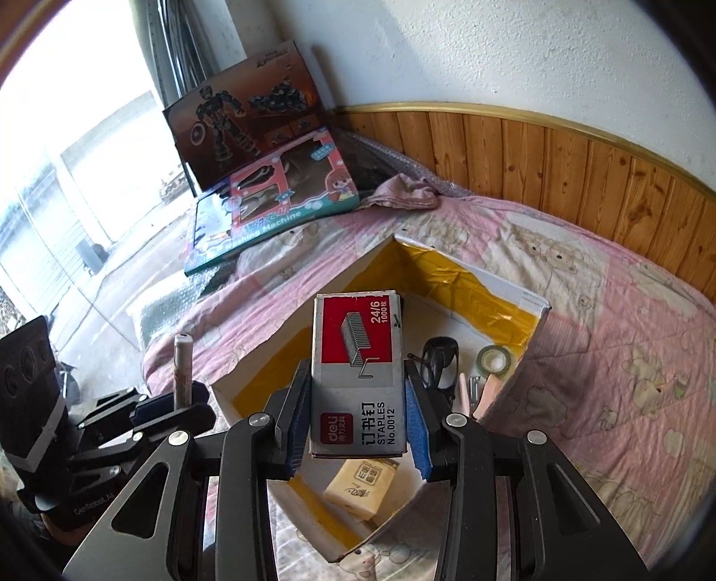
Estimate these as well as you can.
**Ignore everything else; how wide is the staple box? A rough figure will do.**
Something like 4 cm.

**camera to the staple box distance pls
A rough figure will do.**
Approximately 11 cm.

